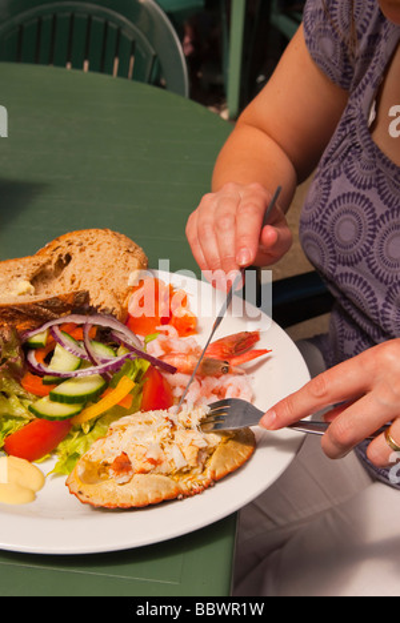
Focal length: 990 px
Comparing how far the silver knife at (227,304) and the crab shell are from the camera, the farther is the silver knife.
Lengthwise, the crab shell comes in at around 117 mm.
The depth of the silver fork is 657 mm.
